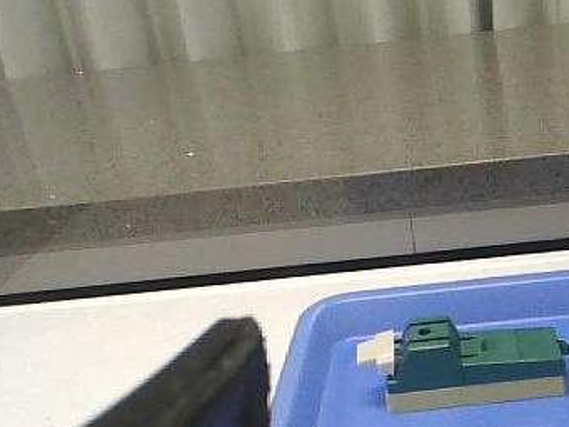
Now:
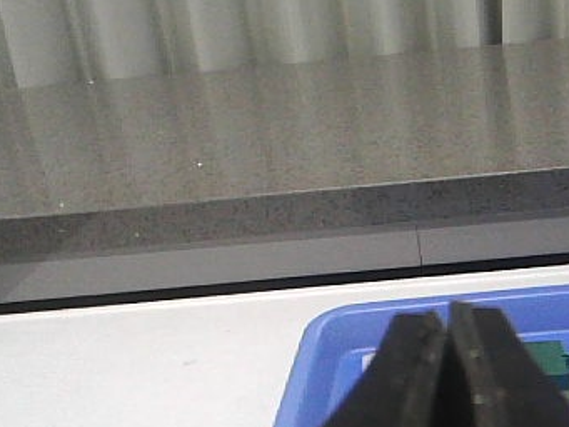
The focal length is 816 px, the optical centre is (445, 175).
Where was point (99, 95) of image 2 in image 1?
[89, 86]
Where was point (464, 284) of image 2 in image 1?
[458, 271]
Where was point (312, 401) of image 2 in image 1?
[307, 388]
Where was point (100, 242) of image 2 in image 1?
[92, 234]
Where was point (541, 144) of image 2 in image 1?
[533, 130]
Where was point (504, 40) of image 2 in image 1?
[495, 27]
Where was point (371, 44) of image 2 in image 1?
[362, 32]
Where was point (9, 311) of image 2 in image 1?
[2, 303]
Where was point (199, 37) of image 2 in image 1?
[189, 26]
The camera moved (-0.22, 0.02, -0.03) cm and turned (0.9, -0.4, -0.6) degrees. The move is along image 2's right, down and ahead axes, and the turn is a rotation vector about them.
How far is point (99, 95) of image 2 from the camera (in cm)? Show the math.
Match in image 1: (89, 86)
Lens distortion: small
Without the rotation = (89, 86) rotated by (-0.9, 0.4, 0.6) degrees = (97, 96)
Disparity in x = 97 − 99 = -2 px, too small to triangulate
Depth by eye ≈ 119.7 cm
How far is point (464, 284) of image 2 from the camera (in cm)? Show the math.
Match in image 1: (458, 271)
Lens distortion: small
Without the rotation = (458, 271) rotated by (-0.9, 0.4, 0.6) degrees = (463, 284)
Disparity in x = 463 − 464 = -1 px, too small to triangulate
Depth by eye ≈ 73.0 cm
